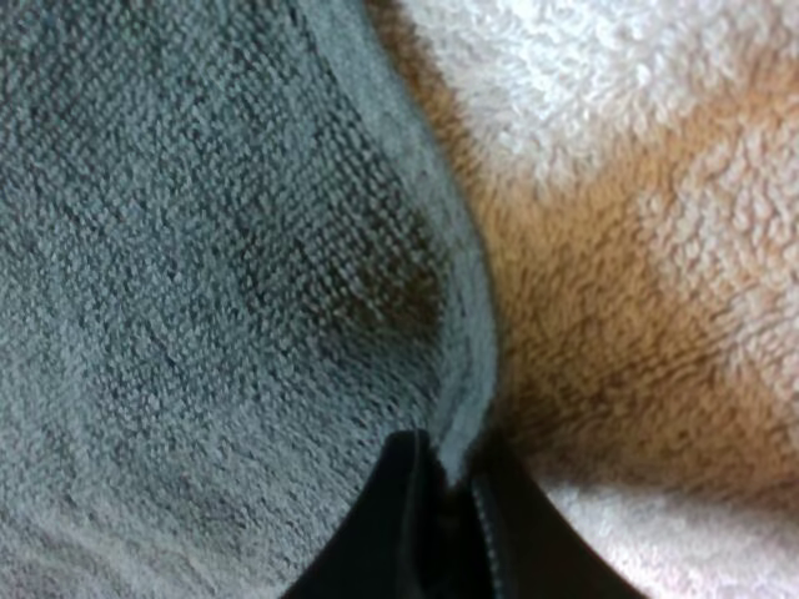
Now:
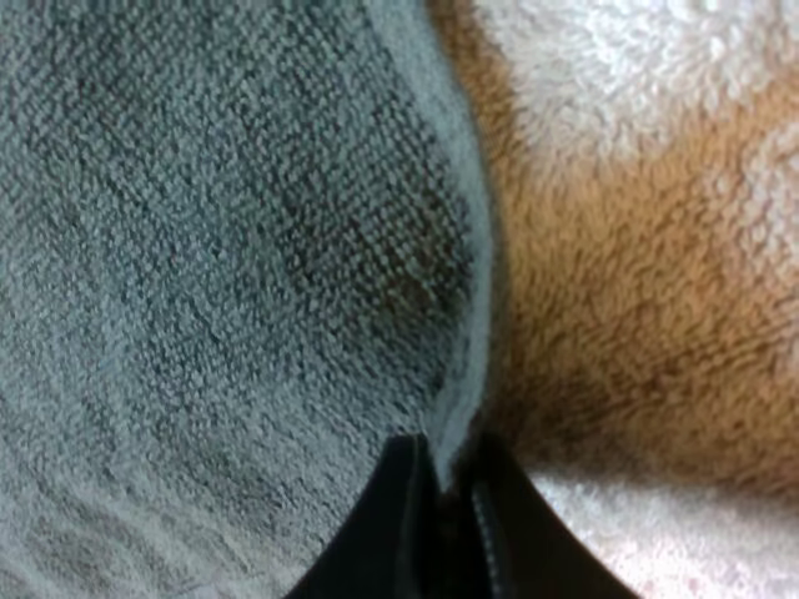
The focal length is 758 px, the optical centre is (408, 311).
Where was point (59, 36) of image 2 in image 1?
[9, 67]
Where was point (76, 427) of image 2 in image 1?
[37, 454]
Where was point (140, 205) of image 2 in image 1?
[96, 230]
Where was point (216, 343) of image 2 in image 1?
[172, 366]
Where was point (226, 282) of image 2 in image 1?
[182, 304]
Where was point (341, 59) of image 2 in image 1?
[286, 83]
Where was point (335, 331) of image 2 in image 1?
[285, 352]
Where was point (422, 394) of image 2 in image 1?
[378, 409]
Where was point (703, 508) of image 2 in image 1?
[654, 517]
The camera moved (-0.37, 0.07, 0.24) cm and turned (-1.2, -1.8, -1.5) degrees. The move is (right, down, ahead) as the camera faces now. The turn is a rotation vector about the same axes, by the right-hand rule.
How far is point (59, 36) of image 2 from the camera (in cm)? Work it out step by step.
In image 1: (9, 67)
Lens distortion: small
Without the rotation = (9, 67) rotated by (1.2, 1.8, 1.5) degrees = (43, 43)
Shift in x = 43 - 59 = -16 px
Pixels from centre = 43 - 408 = -365 px
Depth = (focal length * move right - pixels from centre * move ahead) / shift = (758 * (-0.37) - (-365) * 0.24) / (-16) = (-280.46 - (-87.6)) / (-16) = -192.86 / (-16) = 12.1 cm
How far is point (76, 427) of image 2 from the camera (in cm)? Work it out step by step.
In image 1: (37, 454)
Lens distortion: small
Without the rotation = (37, 454) rotated by (1.2, 1.8, 1.5) degrees = (64, 426)
Shift in x = 64 - 76 = -12 px
Pixels from centre = 64 - 408 = -344 px
Depth = (focal length * move right - pixels from centre * move ahead) / shift = (758 * (-0.37) - (-344) * 0.24) / (-12) = (-280.46 - (-82.56)) / (-12) = -197.9 / (-12) = 16.5 cm
